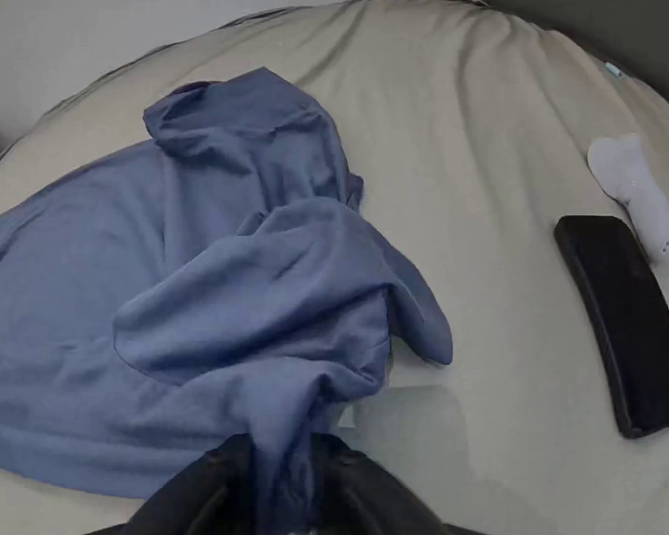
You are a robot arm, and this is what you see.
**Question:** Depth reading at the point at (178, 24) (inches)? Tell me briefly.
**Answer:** Depth: 38.0 inches.

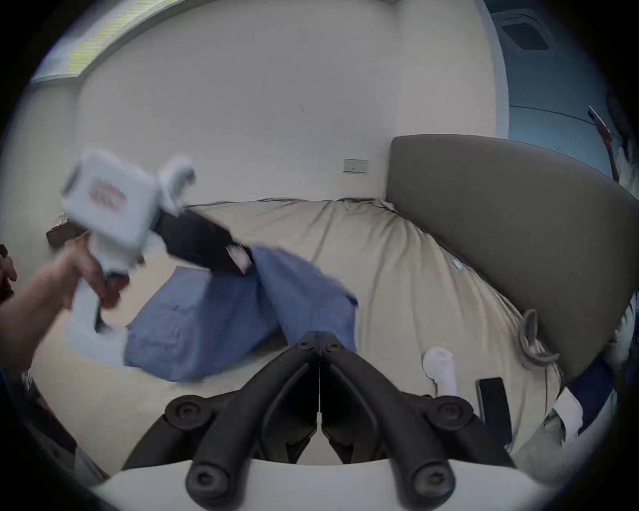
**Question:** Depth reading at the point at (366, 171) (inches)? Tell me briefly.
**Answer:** Depth: 49.2 inches.

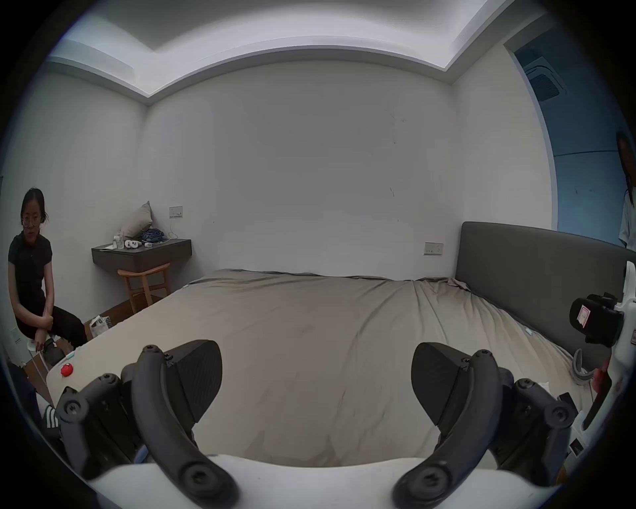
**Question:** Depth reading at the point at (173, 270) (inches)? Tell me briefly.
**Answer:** Depth: 58.0 inches.

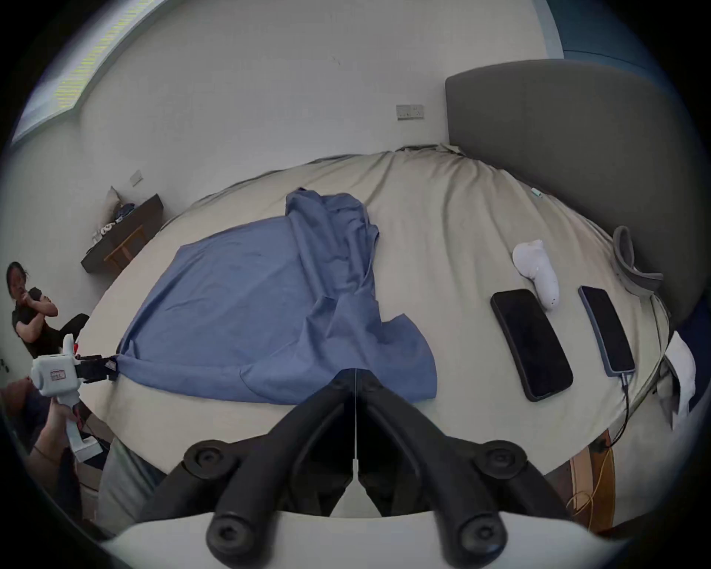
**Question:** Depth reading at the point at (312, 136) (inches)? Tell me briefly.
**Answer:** Depth: 43.0 inches.

